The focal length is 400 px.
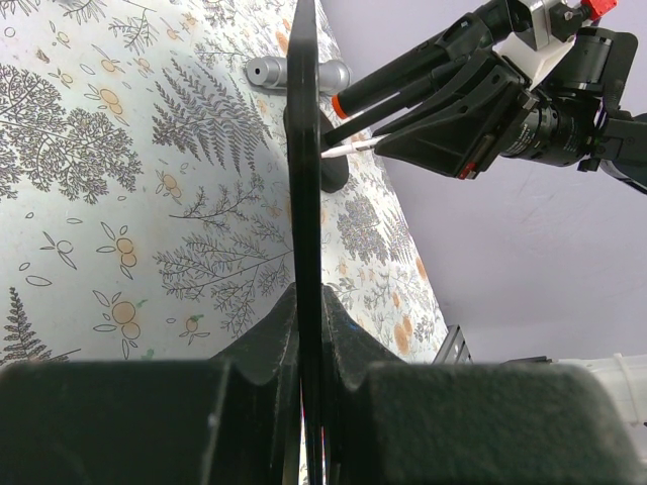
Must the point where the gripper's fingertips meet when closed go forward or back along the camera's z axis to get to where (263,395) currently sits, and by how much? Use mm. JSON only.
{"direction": "back", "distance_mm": 91}

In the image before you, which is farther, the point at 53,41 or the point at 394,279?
the point at 394,279

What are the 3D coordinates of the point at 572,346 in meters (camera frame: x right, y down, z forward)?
(0.444, 0.172, 0.676)

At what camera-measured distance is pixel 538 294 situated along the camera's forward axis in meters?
0.685

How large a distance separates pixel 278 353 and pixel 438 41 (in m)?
0.423

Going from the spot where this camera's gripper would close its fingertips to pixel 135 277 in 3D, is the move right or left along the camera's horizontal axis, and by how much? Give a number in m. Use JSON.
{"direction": "left", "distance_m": 0.095}

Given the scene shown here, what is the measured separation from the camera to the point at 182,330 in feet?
0.736

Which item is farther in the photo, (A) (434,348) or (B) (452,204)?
(B) (452,204)

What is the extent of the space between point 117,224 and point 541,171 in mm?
663

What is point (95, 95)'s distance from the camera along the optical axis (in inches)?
9.02

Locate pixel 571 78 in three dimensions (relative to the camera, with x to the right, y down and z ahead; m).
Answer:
(0.233, -0.153, 0.357)

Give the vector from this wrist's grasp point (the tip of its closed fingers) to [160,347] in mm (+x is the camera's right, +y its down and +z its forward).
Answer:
(-81, 35, 59)

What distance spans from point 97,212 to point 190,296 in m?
0.070

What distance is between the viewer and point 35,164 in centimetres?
18.6

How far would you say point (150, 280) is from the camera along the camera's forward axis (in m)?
0.218

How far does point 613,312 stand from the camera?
63.9cm

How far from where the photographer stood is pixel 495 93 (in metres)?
0.317

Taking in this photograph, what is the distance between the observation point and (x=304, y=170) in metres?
0.076

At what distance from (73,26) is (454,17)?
657mm

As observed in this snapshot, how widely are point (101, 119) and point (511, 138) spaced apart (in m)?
0.320

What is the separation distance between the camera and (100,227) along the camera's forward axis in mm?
203

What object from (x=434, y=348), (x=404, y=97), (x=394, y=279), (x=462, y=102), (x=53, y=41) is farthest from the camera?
(x=434, y=348)

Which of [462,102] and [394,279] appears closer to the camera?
[462,102]

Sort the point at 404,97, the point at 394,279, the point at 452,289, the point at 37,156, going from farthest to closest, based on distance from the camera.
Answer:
the point at 452,289 > the point at 394,279 > the point at 404,97 > the point at 37,156

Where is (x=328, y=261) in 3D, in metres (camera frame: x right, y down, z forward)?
(0.013, 0.015, 0.405)

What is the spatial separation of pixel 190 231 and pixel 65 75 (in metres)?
0.110

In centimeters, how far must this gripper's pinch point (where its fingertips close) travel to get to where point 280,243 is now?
19.5
